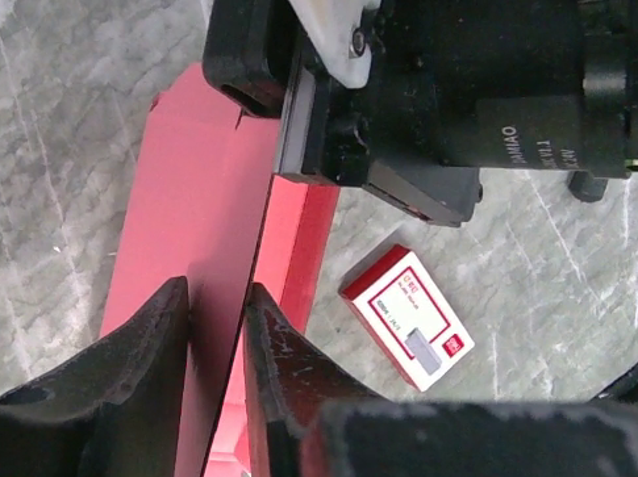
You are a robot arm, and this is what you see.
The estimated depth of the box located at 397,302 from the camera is 270 millimetres.
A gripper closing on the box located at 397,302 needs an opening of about 39 millimetres.
